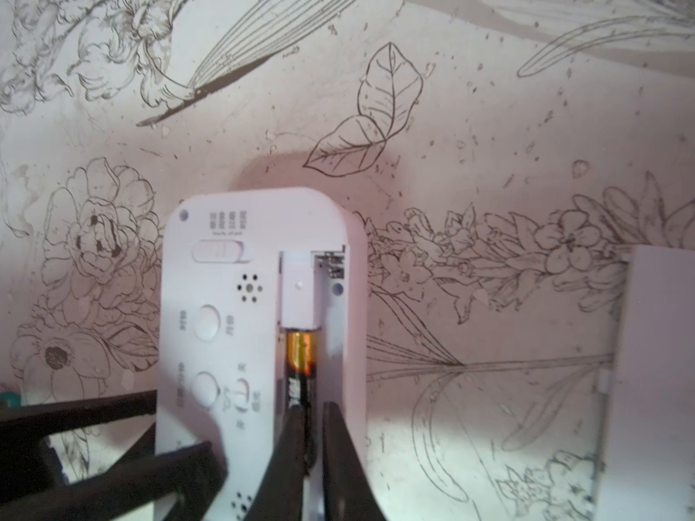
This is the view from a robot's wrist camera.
sensor-to-spot at pixel column 485, row 331 distance ... 0.129 m
distance between the spot at pixel column 169, row 74 and the spot at pixel column 286, row 205 ... 0.142 m
depth at the spot at pixel column 374, row 261 ... 0.138 m
the spot at pixel column 169, row 74-the spot at pixel column 286, row 205 closer to camera ... The spot at pixel column 286, row 205
